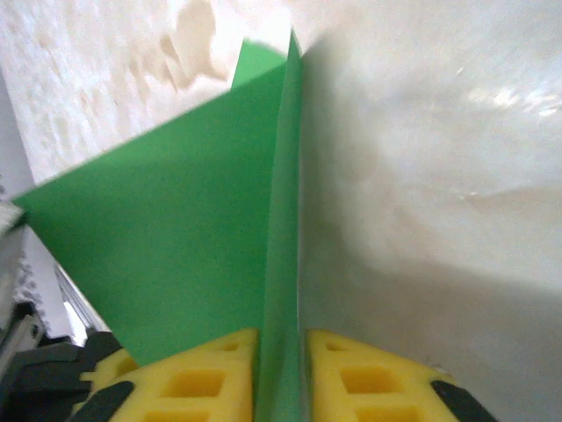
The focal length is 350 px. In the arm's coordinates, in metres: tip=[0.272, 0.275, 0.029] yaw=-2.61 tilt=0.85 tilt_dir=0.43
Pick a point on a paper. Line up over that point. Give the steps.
Paper: pixel (213, 250)
Spot straight below the gripper: (329, 316)
Gap right in the image ≈ -0.019 m
Gap up in the image ≈ 0.024 m
Image right, in the arm's axes = (cos(yaw), sin(yaw)) = (cos(-2.61), sin(-2.61)) = (-0.862, -0.507)
Image up, in the arm's axes = (-sin(yaw), cos(yaw)) = (0.507, -0.862)
Move = gap right · image right + gap up · image up = -0.019 · (-0.862, -0.507) + 0.024 · (0.507, -0.862) = (0.029, -0.011) m
Target = tip + move = (0.272, 0.275) + (0.029, -0.011) = (0.301, 0.264) m
Length of the move = √(0.029² + (-0.011)²) = 0.031 m
Lined up to begin with (within 0.02 m)? 0.031 ≥ 0.02, so no
